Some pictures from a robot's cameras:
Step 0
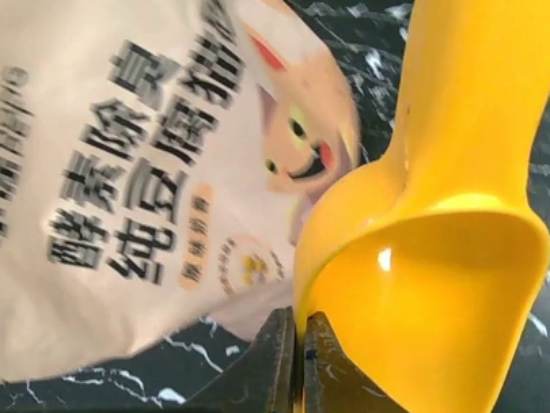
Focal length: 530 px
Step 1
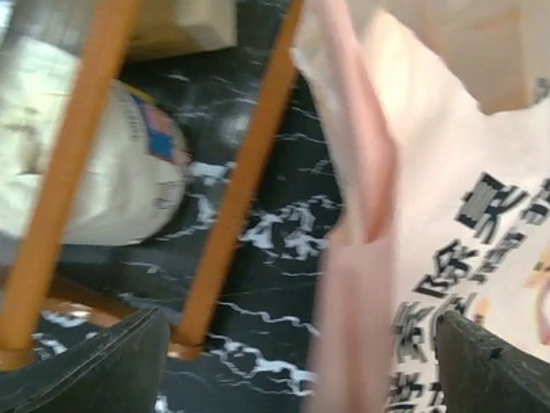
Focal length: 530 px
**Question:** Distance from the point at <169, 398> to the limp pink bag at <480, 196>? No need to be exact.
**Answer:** 334 mm

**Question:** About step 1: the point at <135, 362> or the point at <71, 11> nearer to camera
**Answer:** the point at <135, 362>

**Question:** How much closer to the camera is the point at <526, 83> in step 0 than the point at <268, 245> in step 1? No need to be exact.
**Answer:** 327 mm

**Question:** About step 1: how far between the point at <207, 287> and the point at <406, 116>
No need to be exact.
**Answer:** 286 mm

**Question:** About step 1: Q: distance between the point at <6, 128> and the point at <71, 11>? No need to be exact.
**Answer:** 76 mm

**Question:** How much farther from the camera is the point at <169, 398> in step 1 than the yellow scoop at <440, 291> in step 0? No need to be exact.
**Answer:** 278 mm

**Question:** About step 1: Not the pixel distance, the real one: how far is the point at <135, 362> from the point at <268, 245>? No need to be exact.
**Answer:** 293 mm

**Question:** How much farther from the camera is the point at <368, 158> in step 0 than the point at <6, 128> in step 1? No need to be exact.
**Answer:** 83 mm

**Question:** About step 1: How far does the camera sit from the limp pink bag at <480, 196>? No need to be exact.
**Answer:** 175 mm

